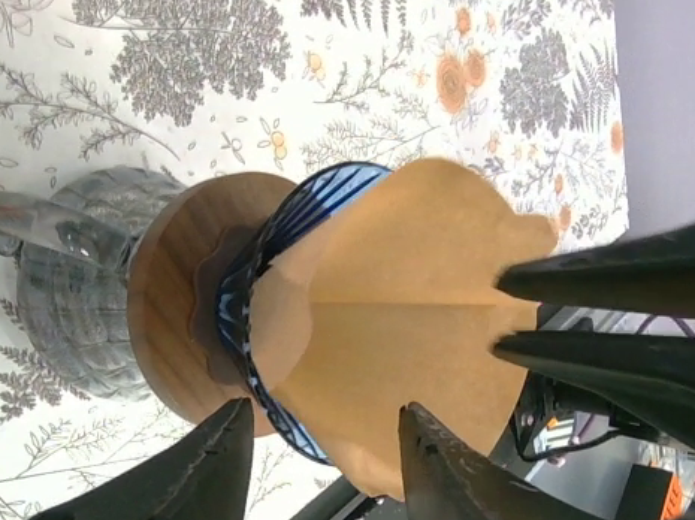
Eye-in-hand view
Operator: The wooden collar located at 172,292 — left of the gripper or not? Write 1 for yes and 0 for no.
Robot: 1
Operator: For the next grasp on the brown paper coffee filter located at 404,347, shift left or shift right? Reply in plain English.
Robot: Right, that's it.
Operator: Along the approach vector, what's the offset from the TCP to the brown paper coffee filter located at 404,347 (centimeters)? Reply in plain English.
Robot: I'd say 3.3cm.
